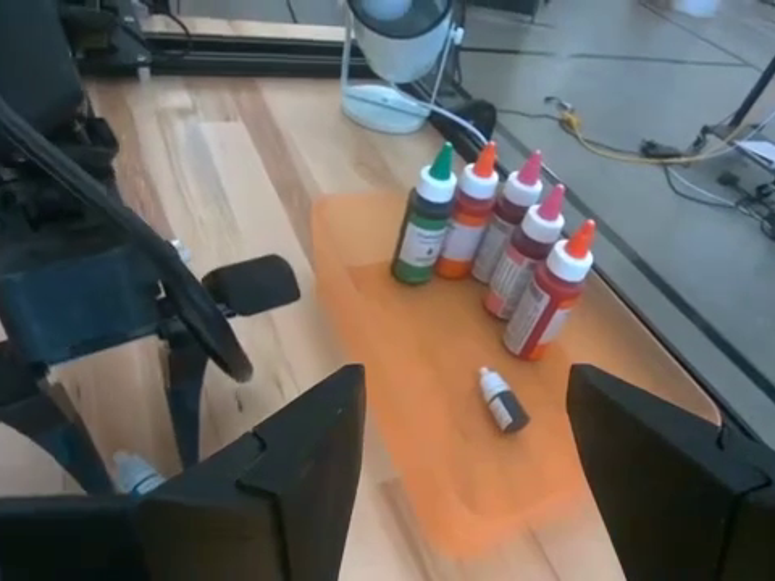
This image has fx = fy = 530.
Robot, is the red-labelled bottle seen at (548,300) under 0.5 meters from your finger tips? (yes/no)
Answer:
Yes
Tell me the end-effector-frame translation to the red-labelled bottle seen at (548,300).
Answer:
Right 0.077 meters, down 0.074 meters and forward 0.237 meters
